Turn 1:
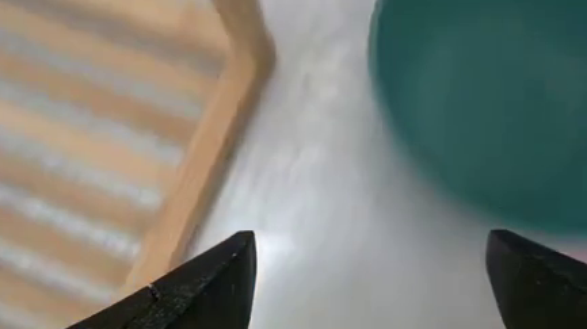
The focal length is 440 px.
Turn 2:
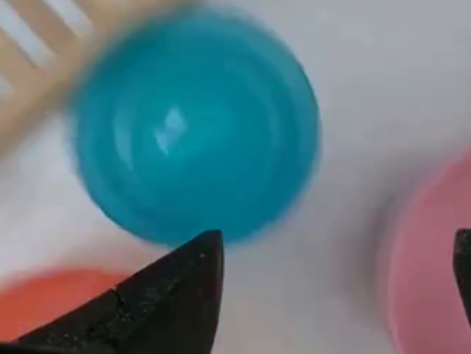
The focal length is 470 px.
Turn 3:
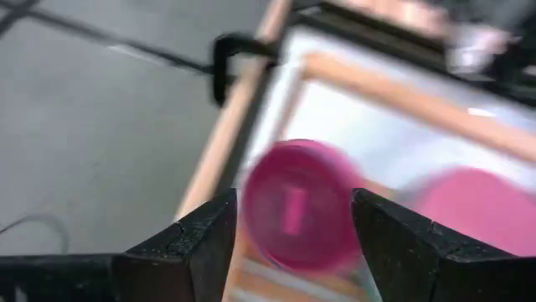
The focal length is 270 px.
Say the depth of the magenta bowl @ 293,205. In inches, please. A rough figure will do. The magenta bowl @ 293,205 sits about 9 inches away.
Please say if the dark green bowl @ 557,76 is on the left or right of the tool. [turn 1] The answer is right.
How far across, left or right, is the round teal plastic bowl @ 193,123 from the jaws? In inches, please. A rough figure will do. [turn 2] Something like 3 inches left.
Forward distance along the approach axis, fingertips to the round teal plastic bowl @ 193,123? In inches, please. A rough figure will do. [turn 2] 6 inches in the pointing direction.
